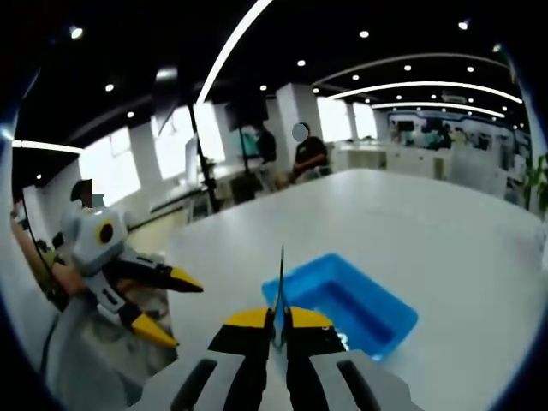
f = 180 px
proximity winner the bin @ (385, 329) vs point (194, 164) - the bin @ (385, 329)
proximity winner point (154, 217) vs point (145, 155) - point (145, 155)
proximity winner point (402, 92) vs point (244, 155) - point (244, 155)
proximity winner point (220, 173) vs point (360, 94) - point (220, 173)
